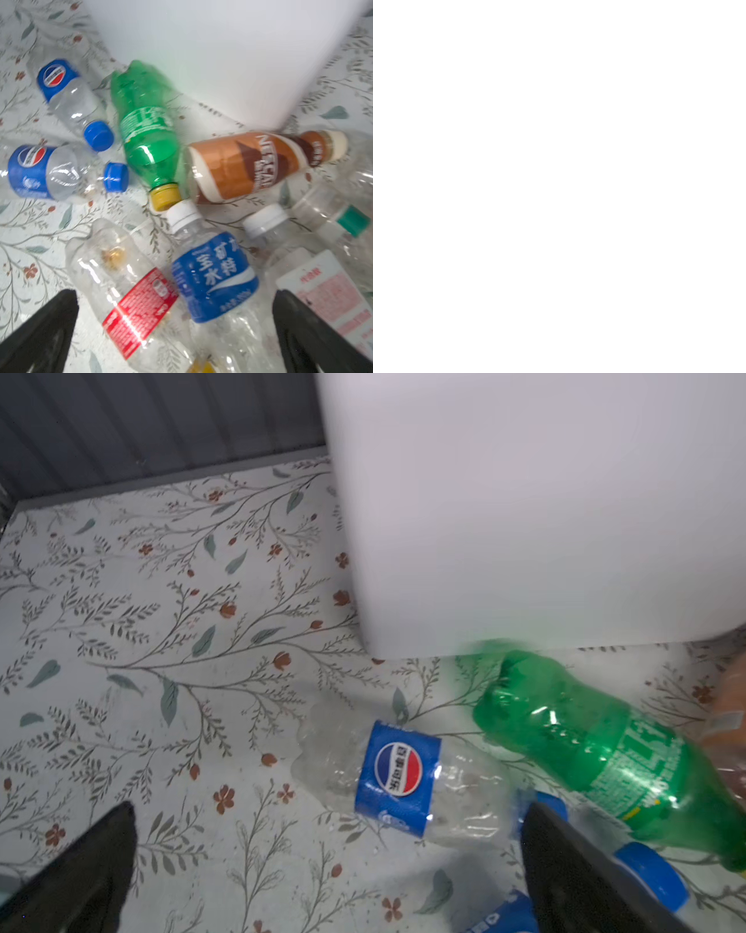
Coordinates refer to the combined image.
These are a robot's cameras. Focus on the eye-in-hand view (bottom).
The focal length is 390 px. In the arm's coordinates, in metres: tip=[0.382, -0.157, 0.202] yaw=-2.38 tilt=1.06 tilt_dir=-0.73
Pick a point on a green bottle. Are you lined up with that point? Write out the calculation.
Green bottle: at (612, 755)
Spot straight below the gripper: (363, 861)
Offset right in the picture ≈ 0.139 m
Offset up in the picture ≈ 0.042 m
Picture right, in the arm's axes = (cos(yaw), sin(yaw)) = (cos(-2.38), sin(-2.38)) = (-0.724, -0.690)
Picture up, in the arm's axes = (-sin(yaw), cos(yaw)) = (0.690, -0.724)
Move = offset right × picture right + offset up × picture up = 0.139 × (-0.724, -0.690) + 0.042 × (0.690, -0.724) = (-0.072, -0.126) m
Goal = tip + move = (0.382, -0.157) + (-0.072, -0.126) = (0.310, -0.283) m
Distance to move = √((-0.072)² + (-0.126)²) = 0.145 m
Lined up (within 0.02 m)? 0.145 ≥ 0.02, so no
